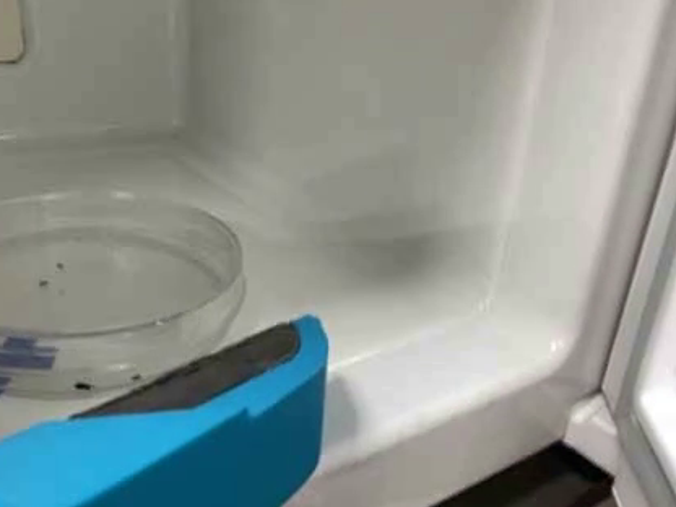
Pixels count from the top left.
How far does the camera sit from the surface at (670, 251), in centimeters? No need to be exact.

17 centimeters

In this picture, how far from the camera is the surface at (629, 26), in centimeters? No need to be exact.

17 centimeters

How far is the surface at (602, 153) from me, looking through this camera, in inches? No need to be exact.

7 inches

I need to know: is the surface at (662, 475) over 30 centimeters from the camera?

no

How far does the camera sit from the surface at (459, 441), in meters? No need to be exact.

0.18 meters

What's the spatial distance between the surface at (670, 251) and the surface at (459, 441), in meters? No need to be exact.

0.07 meters

